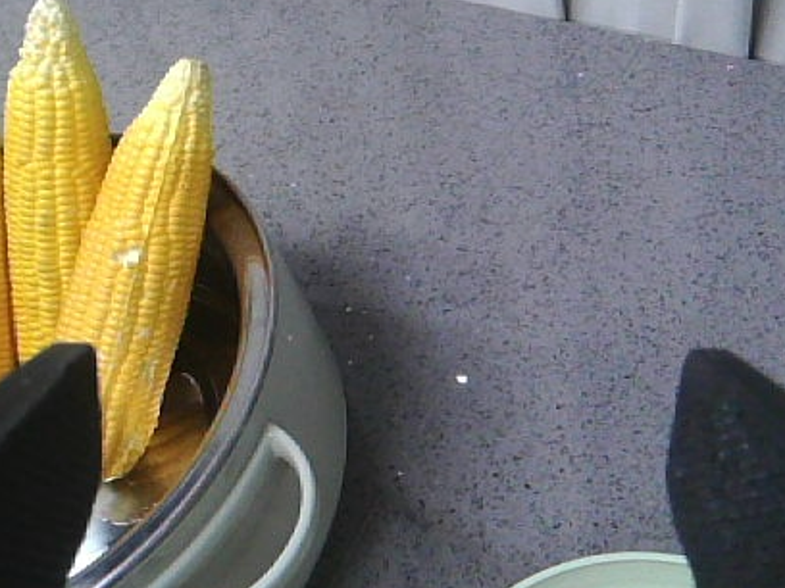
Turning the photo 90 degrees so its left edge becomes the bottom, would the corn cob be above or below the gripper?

Below.

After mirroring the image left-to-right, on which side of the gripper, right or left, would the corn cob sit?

Right.

